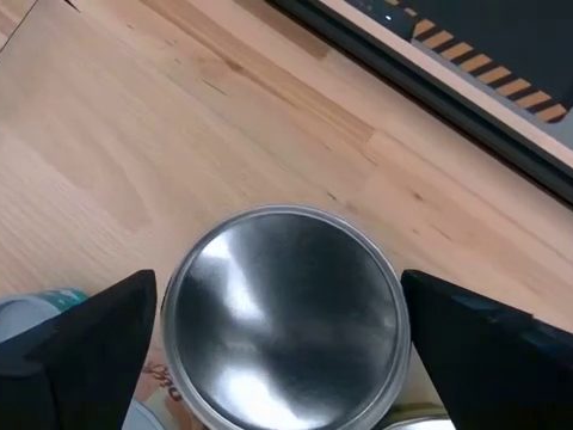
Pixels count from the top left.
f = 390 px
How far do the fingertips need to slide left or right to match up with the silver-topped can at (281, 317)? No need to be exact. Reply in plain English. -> 2 mm to the left to line up with the silver-topped can at (281, 317).
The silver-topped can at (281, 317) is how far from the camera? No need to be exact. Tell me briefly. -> Maybe 101 mm.
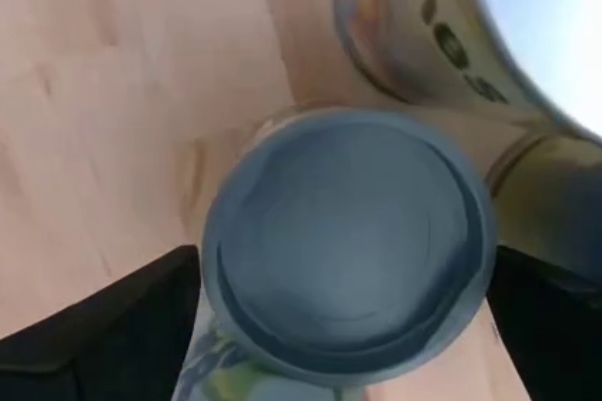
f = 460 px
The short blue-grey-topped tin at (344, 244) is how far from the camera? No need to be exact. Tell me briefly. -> Maybe 104 mm.
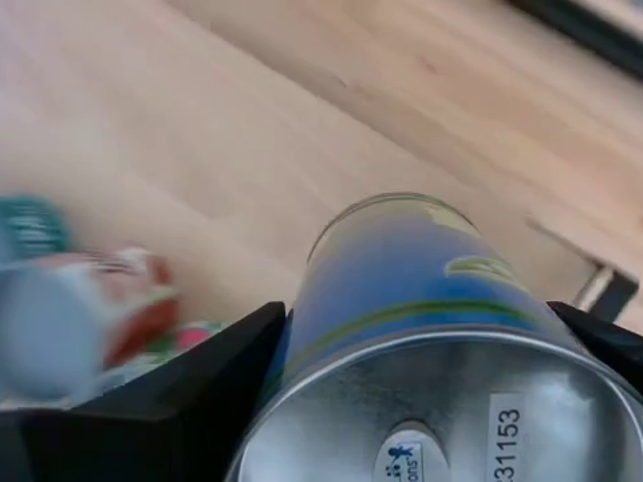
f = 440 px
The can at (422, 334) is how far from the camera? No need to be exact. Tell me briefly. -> Maybe 58 mm.
